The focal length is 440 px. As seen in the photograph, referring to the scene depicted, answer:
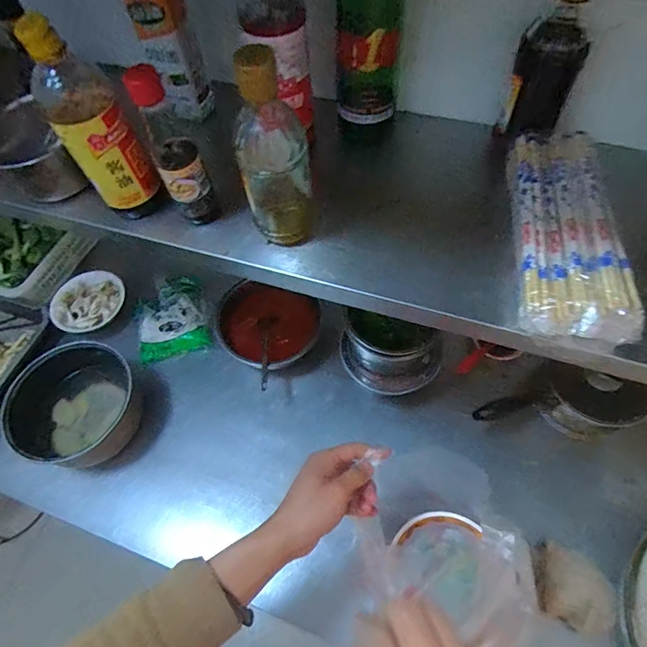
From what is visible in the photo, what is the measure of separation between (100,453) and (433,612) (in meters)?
0.66

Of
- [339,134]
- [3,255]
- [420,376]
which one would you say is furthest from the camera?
[3,255]

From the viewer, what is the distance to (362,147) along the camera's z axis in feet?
1.90

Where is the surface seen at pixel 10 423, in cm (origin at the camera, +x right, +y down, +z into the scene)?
(-52.4, 16.7, 73.9)

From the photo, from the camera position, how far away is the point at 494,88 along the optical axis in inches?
22.10

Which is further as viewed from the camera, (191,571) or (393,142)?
(393,142)

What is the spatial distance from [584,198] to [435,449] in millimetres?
485

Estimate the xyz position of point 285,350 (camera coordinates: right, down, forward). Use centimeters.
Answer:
(-7.1, 4.9, 82.4)

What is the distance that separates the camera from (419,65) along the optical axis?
0.54 meters

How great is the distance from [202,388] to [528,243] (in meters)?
0.62

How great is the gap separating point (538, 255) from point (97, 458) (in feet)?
2.42

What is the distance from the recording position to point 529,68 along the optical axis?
452mm

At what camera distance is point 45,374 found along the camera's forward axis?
2.475ft

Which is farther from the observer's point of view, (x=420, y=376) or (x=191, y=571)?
(x=420, y=376)

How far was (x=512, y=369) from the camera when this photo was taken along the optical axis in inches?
31.82

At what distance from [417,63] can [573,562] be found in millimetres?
696

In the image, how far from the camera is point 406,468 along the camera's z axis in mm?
751

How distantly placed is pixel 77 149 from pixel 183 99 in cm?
18.2

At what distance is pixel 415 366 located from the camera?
2.418ft

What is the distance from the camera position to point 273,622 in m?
1.24

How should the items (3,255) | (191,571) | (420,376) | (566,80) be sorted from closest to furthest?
(191,571) → (566,80) → (420,376) → (3,255)

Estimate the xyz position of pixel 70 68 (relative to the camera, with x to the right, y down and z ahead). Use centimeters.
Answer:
(-23.4, -23.6, 40.7)

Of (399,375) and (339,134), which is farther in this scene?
(399,375)
